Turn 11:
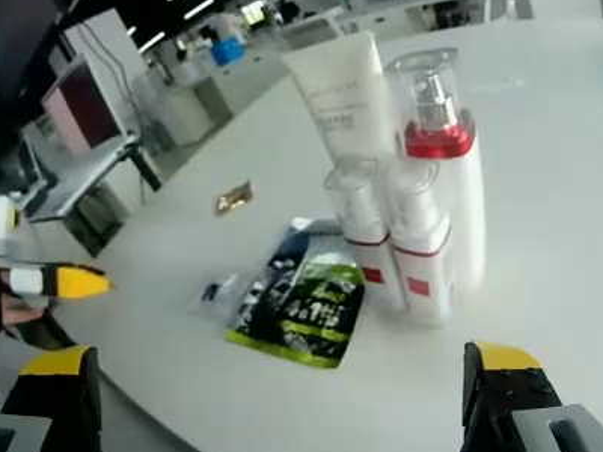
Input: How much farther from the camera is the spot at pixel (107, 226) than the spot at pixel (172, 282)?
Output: approximately 156.6 cm
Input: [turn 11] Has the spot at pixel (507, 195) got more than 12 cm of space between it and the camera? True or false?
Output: true
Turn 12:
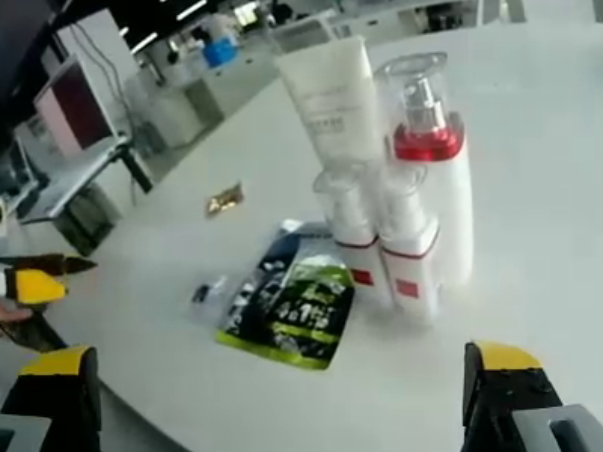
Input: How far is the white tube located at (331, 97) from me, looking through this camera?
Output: approximately 16.6 cm
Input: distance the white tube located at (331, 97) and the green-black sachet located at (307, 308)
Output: approximately 17.2 cm
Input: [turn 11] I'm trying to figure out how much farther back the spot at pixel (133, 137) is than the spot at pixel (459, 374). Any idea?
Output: approximately 47.4 cm
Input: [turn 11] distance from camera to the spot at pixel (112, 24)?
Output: approximately 329.5 cm
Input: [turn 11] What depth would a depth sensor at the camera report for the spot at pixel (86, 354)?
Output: approximately 8.5 cm
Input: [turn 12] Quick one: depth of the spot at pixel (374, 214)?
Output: approximately 17.2 cm
